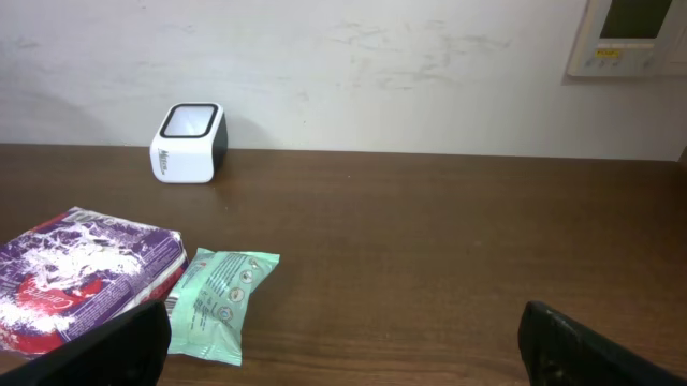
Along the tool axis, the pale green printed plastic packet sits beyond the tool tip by 13.0 centimetres.
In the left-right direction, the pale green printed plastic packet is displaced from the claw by 10.1 centimetres to the left.
